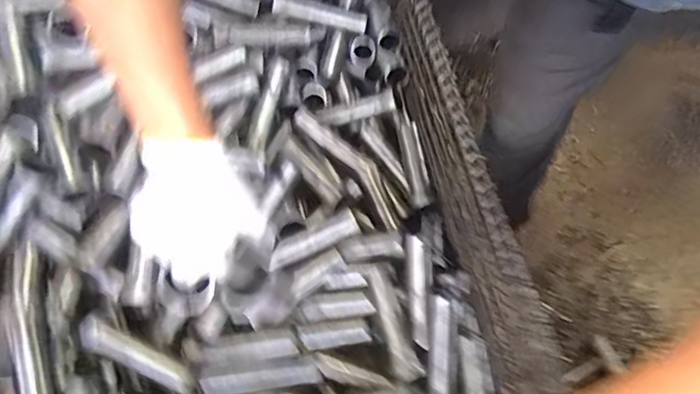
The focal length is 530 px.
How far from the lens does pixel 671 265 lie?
3.646 ft

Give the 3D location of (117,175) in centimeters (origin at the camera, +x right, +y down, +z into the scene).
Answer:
(-36.6, -3.4, 88.2)

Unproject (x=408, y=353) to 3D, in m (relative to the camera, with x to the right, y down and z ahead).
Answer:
(0.100, 0.262, 0.878)

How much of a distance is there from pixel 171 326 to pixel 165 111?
574 millimetres

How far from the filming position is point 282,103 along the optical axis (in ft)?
3.485

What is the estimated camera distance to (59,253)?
0.874 metres

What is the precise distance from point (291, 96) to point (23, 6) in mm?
489

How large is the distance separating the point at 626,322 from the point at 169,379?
2.935ft

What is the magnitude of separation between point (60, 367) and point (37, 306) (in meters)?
0.100

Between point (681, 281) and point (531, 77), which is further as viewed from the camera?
point (681, 281)

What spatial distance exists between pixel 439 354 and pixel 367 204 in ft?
1.036

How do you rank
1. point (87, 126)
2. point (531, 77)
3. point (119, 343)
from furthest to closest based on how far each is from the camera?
point (87, 126), point (119, 343), point (531, 77)

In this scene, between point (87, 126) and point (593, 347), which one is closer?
point (87, 126)

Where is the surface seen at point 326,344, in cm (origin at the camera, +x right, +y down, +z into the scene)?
(-3.8, 25.8, 93.3)

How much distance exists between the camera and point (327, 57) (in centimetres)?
109.6

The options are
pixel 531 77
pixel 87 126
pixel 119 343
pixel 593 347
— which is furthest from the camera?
pixel 593 347

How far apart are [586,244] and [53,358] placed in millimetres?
1052

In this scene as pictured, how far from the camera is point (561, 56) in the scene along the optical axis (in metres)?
0.644

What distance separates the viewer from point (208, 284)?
0.489 m

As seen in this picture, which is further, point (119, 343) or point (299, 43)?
point (299, 43)

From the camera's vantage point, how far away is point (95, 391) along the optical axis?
2.703ft

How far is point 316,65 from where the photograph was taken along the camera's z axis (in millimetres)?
1090

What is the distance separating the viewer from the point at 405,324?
0.913 m
